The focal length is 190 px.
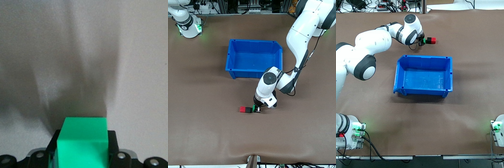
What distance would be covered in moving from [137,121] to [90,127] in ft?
0.197

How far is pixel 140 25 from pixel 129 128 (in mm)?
97

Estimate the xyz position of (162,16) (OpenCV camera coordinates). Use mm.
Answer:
(62, -54, 142)

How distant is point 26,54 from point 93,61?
5.0 centimetres

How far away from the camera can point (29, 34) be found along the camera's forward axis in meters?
0.131

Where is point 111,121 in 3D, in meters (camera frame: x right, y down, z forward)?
(0.026, 0.035, 0.173)

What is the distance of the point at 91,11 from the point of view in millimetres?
132

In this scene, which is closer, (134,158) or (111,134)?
(134,158)

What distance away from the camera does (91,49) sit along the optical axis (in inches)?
5.65

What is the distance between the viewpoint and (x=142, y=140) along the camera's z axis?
0.622 ft

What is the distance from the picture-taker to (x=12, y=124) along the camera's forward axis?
15.7 cm

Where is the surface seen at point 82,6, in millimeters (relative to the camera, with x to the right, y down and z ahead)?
(-1, -55, 130)

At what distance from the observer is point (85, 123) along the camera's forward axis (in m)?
0.147

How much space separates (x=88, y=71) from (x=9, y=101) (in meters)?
0.066

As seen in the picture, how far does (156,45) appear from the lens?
0.151 meters

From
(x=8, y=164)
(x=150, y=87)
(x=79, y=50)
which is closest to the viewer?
(x=8, y=164)

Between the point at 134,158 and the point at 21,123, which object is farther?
the point at 21,123

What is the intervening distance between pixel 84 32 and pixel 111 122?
8.6 centimetres

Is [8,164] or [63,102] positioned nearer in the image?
[8,164]

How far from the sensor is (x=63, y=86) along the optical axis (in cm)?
15.2

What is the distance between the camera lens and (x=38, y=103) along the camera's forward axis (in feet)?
0.505

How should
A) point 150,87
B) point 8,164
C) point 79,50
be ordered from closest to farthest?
point 8,164
point 79,50
point 150,87

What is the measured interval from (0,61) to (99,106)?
0.283ft
